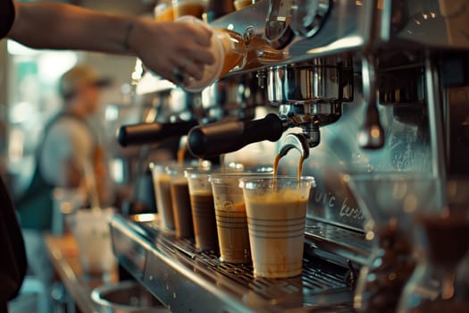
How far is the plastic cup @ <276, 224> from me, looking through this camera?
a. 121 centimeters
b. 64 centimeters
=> a. 121 centimeters
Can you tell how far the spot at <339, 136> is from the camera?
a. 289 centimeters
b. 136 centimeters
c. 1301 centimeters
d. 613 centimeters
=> b. 136 centimeters
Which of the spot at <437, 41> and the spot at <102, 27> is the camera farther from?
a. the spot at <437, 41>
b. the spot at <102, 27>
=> b. the spot at <102, 27>
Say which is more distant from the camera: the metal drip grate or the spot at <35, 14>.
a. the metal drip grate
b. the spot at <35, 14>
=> b. the spot at <35, 14>
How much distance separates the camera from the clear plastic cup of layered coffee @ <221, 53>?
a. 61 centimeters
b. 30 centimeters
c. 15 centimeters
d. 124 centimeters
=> d. 124 centimeters
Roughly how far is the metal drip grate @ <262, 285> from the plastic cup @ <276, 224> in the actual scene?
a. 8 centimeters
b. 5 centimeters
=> a. 8 centimeters
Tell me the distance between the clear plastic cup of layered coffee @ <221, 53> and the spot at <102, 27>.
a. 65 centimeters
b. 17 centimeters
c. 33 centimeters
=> b. 17 centimeters
